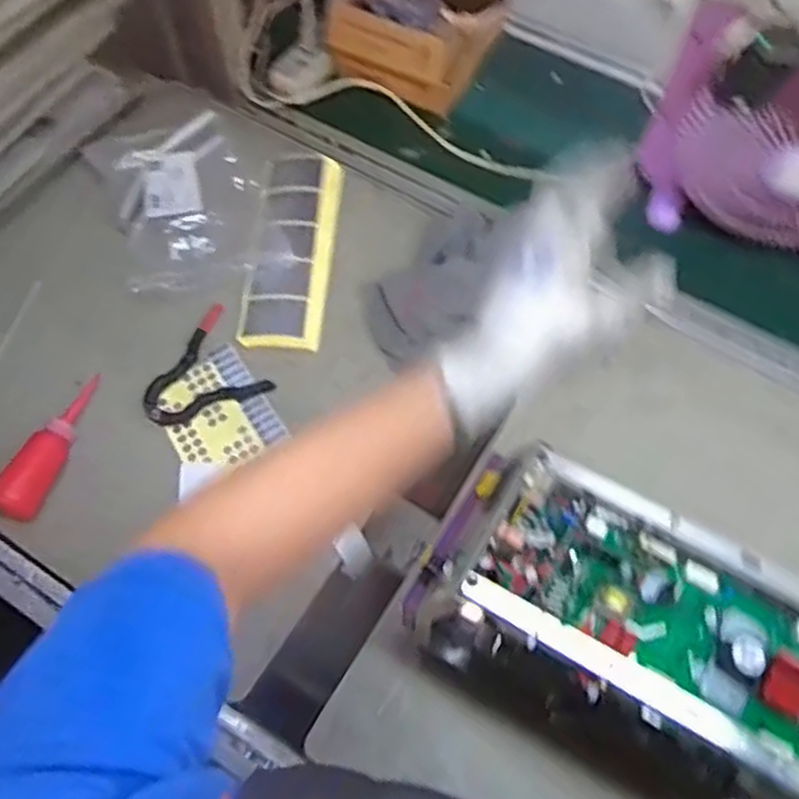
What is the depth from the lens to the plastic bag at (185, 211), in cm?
91.3
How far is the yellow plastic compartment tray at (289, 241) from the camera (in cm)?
89.9
